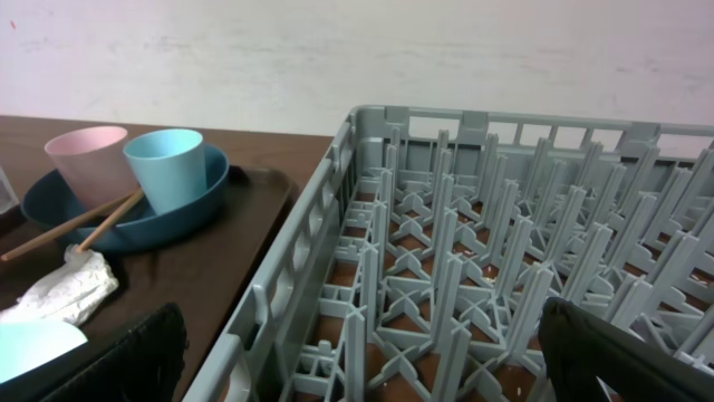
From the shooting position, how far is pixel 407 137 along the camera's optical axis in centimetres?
46.8

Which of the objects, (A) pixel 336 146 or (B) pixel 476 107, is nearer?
(A) pixel 336 146

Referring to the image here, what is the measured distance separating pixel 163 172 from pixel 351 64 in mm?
327

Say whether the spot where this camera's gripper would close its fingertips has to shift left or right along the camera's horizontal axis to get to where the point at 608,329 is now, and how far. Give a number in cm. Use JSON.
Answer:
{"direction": "right", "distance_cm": 5.2}

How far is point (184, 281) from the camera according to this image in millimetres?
327

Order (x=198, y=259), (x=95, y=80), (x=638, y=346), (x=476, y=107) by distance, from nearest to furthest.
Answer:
(x=638, y=346) → (x=198, y=259) → (x=476, y=107) → (x=95, y=80)

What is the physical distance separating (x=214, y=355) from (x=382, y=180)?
250 millimetres

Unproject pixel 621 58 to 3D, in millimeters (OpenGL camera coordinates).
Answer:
(371, 195, -496)

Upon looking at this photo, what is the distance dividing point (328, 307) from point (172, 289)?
142 mm

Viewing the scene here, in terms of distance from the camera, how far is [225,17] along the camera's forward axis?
1.798ft

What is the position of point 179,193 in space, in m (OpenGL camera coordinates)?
(-0.180, 0.006, -0.371)

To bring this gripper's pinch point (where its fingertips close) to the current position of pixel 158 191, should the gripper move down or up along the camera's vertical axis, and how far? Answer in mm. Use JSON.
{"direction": "up", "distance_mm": 43}

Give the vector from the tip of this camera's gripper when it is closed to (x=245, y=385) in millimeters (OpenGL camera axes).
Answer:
(-53, -57, -83)

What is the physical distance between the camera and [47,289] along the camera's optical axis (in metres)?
0.295

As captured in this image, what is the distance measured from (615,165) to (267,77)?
0.488m

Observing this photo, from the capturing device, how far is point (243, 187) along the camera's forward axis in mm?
470

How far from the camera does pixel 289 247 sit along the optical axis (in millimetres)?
226

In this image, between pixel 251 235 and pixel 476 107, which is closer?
pixel 251 235

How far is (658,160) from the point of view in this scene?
399mm

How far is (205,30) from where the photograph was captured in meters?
0.562

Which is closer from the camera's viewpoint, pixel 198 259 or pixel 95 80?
pixel 198 259

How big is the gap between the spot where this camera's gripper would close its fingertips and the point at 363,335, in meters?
0.103

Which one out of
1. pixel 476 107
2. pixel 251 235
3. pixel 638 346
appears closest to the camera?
pixel 638 346

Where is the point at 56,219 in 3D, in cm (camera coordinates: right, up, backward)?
(-30.8, -2.1, -37.1)

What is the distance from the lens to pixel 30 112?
68.8 centimetres

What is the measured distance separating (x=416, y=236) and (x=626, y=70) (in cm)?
40.3

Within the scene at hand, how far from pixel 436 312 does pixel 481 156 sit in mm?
266
